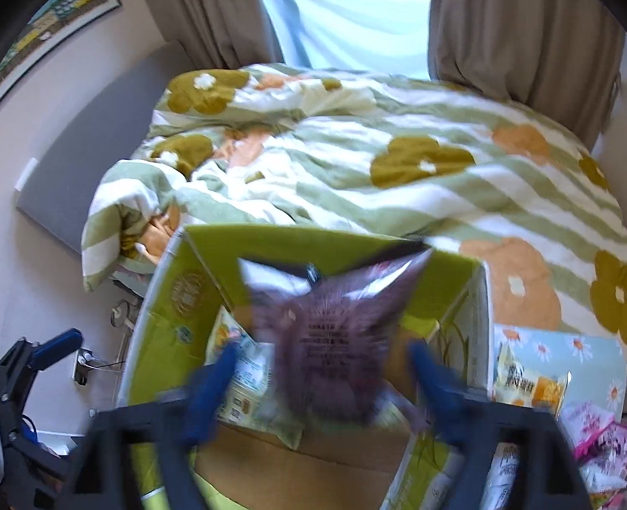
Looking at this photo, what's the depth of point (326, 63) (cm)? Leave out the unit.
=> 106.8
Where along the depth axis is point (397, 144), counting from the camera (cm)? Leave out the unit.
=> 62.5
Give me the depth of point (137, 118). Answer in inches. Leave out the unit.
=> 31.2
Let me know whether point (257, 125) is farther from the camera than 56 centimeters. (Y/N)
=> Y
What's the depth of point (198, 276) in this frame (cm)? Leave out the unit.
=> 23.2
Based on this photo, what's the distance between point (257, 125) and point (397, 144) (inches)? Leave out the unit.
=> 18.9
